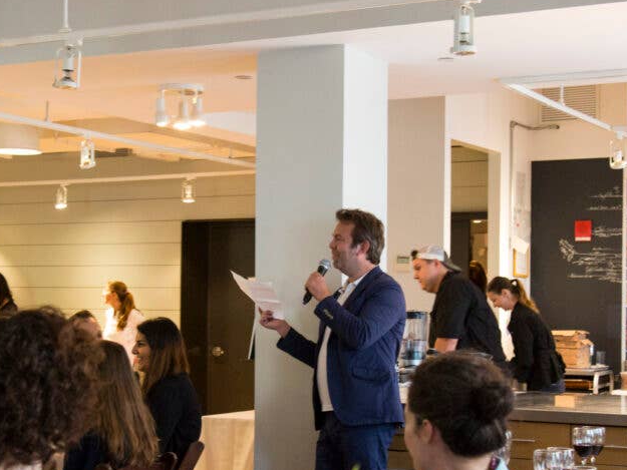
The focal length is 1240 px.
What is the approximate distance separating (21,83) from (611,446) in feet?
12.4

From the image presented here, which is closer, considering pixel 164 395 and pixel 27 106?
pixel 164 395

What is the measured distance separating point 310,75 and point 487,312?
175 cm

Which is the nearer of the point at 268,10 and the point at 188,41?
the point at 268,10

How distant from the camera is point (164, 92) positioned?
7.07 m

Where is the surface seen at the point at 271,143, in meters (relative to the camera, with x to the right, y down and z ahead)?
(-0.20, -0.44, 5.97)

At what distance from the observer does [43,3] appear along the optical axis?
21.0ft

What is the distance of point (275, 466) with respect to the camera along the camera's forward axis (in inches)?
235

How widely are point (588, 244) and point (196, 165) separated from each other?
417 cm

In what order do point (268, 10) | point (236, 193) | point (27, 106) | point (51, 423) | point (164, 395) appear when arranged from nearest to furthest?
point (51, 423) → point (268, 10) → point (164, 395) → point (27, 106) → point (236, 193)

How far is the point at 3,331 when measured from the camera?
8.30 feet

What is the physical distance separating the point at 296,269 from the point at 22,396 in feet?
11.3

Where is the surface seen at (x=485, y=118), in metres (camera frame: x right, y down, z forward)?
(1.37, -0.93, 9.95)

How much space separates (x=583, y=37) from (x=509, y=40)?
330 millimetres

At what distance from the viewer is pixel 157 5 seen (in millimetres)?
6045

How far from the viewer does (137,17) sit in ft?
20.0

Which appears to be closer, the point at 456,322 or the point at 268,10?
the point at 268,10

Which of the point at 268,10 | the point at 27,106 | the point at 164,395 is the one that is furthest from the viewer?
the point at 27,106

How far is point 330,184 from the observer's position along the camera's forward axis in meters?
5.82

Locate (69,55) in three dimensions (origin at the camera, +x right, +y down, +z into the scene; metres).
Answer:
(-0.99, -0.73, 5.11)

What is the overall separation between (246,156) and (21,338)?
975 centimetres

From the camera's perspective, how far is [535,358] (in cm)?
824

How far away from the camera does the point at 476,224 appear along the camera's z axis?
11.2 metres
